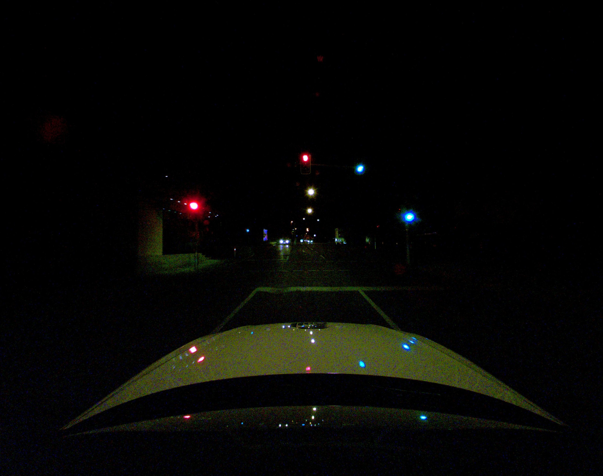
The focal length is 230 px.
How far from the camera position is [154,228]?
32.7ft

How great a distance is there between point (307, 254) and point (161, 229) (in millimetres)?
11886

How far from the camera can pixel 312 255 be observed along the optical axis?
62.7ft

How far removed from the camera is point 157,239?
10.2 m

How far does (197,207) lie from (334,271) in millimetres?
7168

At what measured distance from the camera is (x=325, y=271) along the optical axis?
10009 millimetres

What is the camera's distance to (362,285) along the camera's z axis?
279 inches

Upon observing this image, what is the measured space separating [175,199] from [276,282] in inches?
245

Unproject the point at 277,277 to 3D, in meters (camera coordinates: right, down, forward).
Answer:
(-1.08, 1.54, 8.58)

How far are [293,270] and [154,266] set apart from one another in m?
6.11

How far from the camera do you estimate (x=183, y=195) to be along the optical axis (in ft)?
40.6

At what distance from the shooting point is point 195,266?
10620 mm

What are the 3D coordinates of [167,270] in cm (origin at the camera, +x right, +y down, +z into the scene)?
(-619, 150, 1008)

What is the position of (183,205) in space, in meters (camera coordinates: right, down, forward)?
(-6.04, -1.54, 11.20)

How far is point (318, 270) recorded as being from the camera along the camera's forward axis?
10.3m

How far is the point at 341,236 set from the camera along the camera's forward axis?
3474cm

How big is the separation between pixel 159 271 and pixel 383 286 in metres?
9.39
